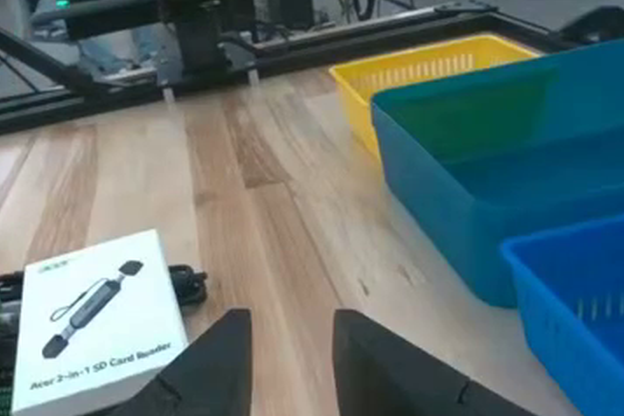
Measured along the approach axis, the fingertips are short of the white box at (x=123, y=345) by 14.3cm.
To be in line with the white box at (x=123, y=345), the fingertips should slide 6.7cm left.
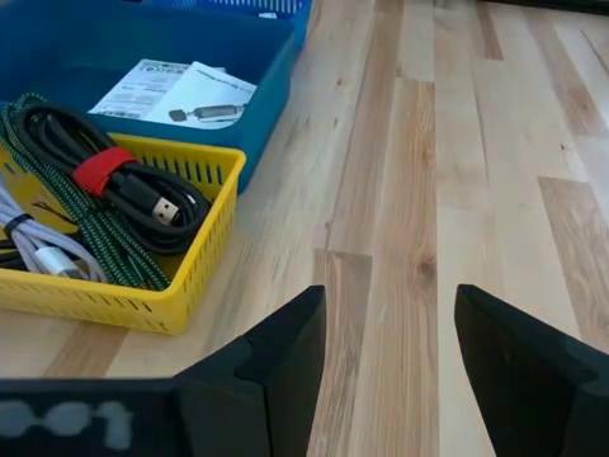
Measured along the approach axis, the fingertips are short of the red strap by 12.4cm.
To be in line with the red strap, the fingertips should slide 15.5cm left.
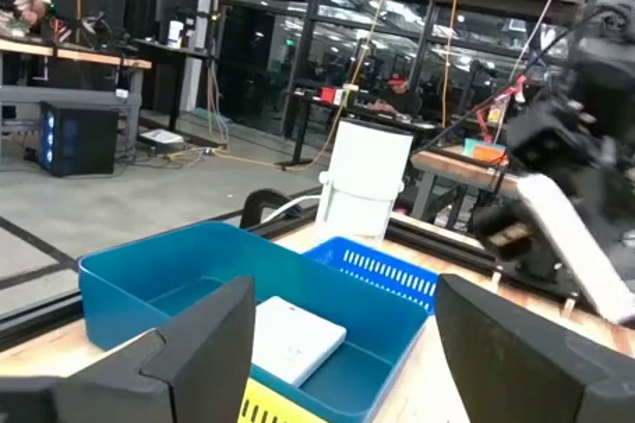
Measured along the approach axis, the fingertips are short of the blue plastic bin at (x=152, y=275) by 29.4cm.
To be in line with the blue plastic bin at (x=152, y=275), the fingertips should slide 16.2cm left.
